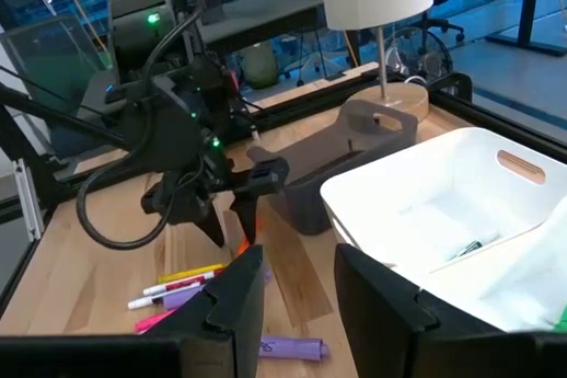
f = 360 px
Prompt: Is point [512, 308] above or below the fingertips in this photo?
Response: Below.

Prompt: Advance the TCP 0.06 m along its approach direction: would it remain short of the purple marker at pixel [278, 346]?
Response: Yes.

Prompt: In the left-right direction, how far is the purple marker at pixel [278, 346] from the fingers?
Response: 0.003 m to the left.

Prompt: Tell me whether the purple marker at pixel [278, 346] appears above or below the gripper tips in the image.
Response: Below.

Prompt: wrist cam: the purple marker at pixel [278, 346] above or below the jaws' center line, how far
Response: 0.178 m down.

